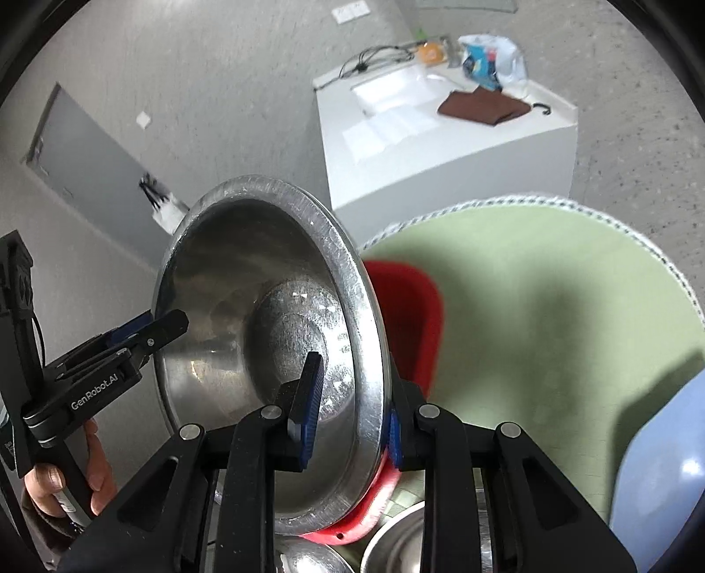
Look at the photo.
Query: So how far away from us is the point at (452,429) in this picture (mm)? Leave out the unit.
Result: 65
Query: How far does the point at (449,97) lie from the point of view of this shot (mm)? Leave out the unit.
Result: 527
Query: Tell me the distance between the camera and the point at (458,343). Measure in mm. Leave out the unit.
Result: 220
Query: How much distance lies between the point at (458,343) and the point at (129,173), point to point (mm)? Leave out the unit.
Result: 2021
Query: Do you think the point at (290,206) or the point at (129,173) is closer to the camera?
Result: point at (290,206)
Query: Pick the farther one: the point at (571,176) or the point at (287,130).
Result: point at (287,130)
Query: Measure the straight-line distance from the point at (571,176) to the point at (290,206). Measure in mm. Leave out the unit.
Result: 688
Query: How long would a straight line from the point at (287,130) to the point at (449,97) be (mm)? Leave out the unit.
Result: 1076
